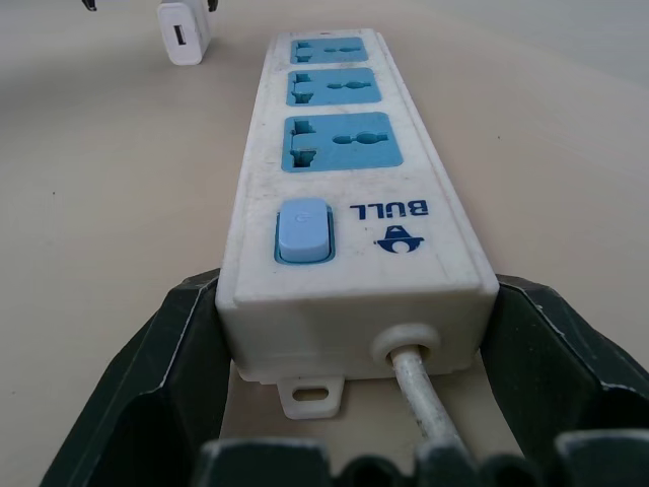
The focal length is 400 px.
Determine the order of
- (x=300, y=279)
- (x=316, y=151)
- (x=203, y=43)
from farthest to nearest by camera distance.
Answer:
(x=203, y=43)
(x=316, y=151)
(x=300, y=279)

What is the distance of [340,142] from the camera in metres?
0.122

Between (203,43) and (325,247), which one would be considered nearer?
(325,247)

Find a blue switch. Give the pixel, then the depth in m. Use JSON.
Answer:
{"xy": [303, 229], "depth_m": 0.083}

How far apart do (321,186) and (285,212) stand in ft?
0.054

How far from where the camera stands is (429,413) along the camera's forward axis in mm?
73

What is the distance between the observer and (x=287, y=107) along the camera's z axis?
138mm

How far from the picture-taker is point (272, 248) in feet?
0.276

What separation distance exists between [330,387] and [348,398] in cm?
1.1

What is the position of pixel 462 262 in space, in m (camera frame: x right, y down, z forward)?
(0.028, 0.004, 0.079)

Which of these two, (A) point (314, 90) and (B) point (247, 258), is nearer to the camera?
(B) point (247, 258)

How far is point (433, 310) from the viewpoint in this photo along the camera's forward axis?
0.077 meters

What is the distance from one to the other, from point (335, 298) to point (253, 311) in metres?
0.016

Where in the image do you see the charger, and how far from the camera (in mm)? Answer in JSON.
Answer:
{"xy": [186, 32], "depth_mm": 248}

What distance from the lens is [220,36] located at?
11.85 inches

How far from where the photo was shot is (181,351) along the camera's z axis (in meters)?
0.062

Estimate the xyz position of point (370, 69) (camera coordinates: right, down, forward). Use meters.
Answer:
(0.021, -0.071, 0.163)

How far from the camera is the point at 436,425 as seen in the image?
7.3 centimetres
